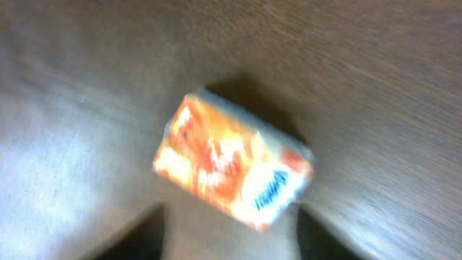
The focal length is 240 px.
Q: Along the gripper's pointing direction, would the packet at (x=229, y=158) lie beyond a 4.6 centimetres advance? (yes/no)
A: No
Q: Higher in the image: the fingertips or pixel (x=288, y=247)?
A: The fingertips
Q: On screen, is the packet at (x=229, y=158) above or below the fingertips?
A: Above
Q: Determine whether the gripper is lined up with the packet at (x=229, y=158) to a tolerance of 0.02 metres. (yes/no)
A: Yes
